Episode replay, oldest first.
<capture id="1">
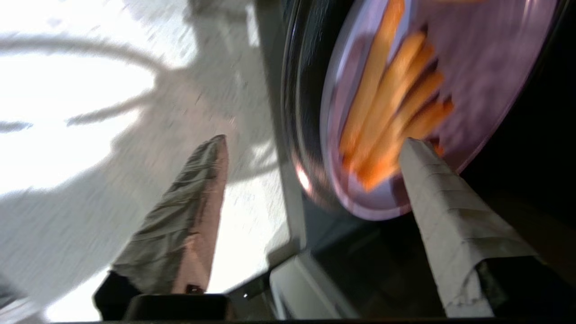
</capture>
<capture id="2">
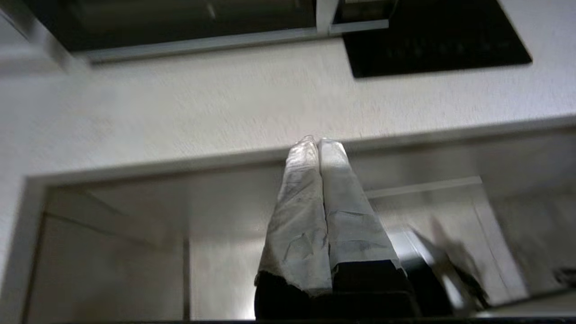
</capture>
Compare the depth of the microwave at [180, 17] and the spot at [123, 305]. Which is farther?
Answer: The spot at [123, 305]
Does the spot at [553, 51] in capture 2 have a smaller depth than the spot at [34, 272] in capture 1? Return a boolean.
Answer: False
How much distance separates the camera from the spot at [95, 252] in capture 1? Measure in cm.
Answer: 21.3 centimetres
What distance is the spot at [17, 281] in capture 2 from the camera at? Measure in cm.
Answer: 36.6 centimetres
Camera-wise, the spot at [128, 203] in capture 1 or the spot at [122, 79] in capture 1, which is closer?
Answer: The spot at [122, 79] in capture 1
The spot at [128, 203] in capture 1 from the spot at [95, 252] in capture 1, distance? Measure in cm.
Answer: 4.8 centimetres
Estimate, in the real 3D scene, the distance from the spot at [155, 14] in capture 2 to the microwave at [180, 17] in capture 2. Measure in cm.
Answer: 3.3 centimetres
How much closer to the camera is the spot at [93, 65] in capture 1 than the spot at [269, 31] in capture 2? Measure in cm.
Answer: 29.0 centimetres
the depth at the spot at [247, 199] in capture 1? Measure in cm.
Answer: 26.8 centimetres
